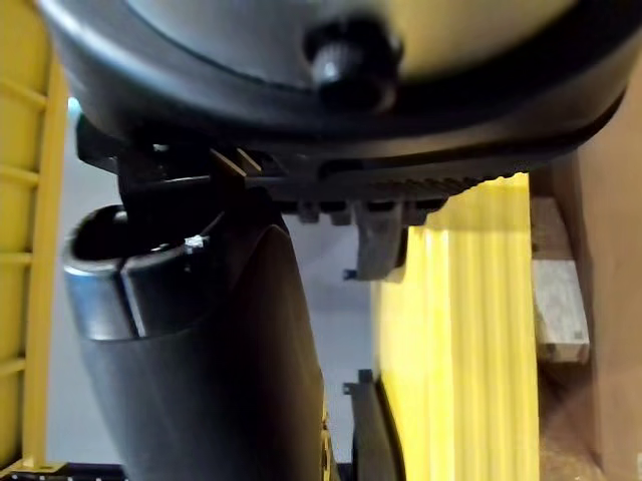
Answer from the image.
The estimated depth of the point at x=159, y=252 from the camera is 0.050 m.
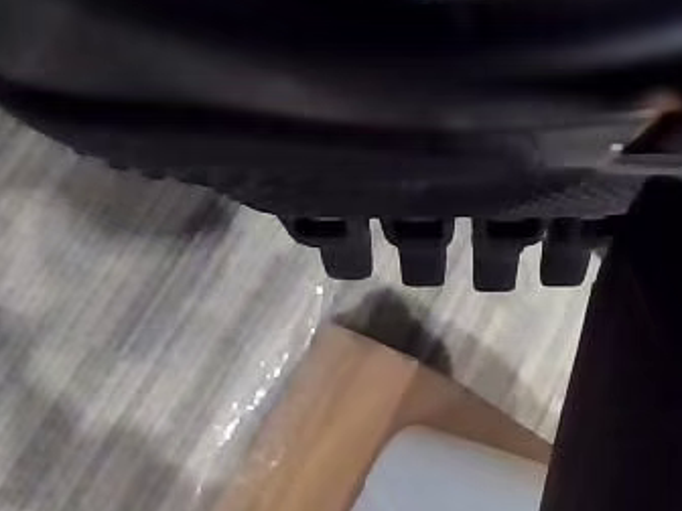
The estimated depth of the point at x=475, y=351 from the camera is 0.896 m.
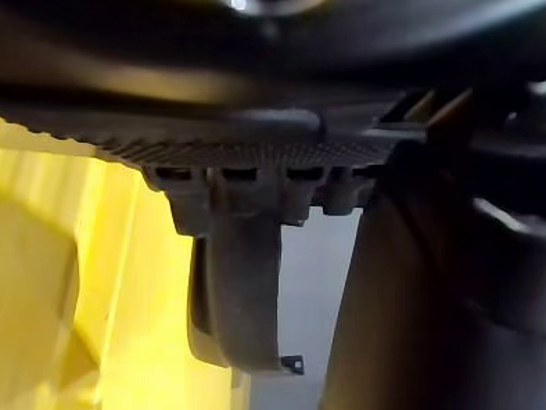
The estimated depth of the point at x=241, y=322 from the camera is 0.137 m.
